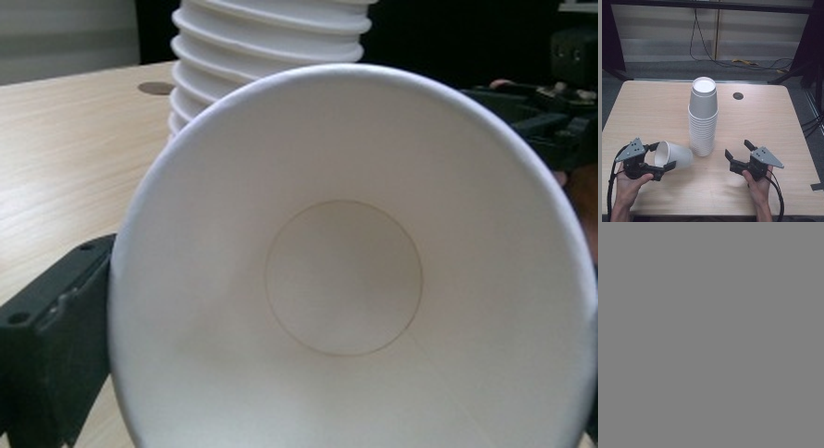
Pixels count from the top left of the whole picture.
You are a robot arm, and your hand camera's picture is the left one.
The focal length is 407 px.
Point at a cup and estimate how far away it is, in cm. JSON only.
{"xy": [344, 271], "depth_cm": 9.9}
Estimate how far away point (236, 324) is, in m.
0.095
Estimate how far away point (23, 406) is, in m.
0.061
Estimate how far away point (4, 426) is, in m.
0.061
